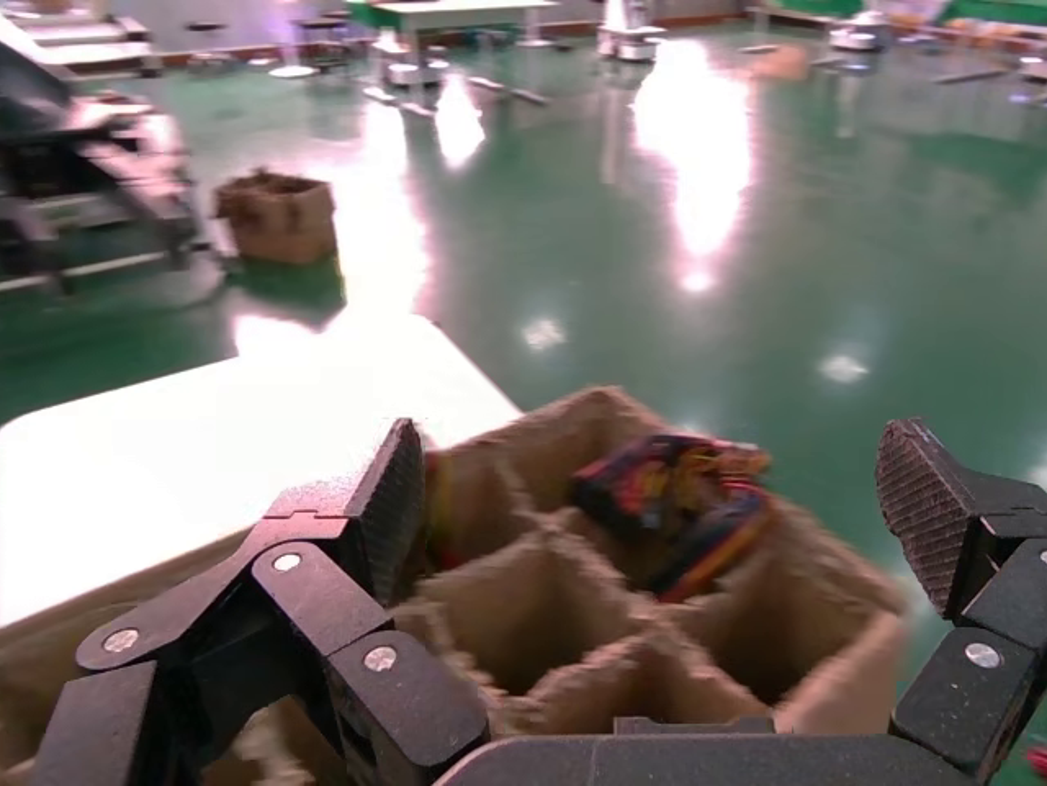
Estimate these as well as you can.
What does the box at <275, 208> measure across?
0.44 metres.
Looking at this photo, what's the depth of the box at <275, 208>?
2.73 metres.
